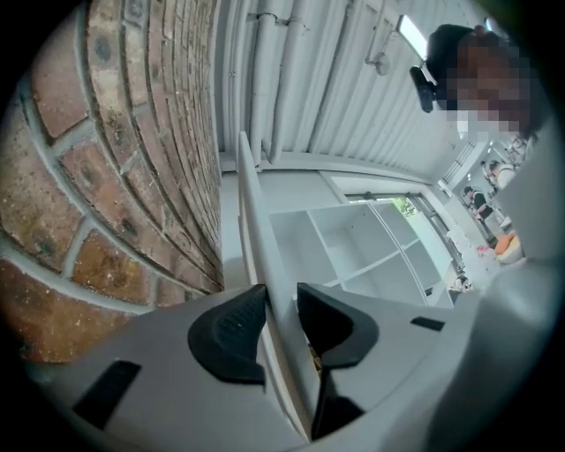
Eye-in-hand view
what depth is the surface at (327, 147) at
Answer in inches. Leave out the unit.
56.1

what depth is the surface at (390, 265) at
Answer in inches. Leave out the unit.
22.1

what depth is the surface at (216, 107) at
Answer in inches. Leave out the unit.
31.4

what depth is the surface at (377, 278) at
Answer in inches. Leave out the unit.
25.2

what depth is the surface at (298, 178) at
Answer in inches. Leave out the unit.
50.4

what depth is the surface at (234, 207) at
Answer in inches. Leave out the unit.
36.0

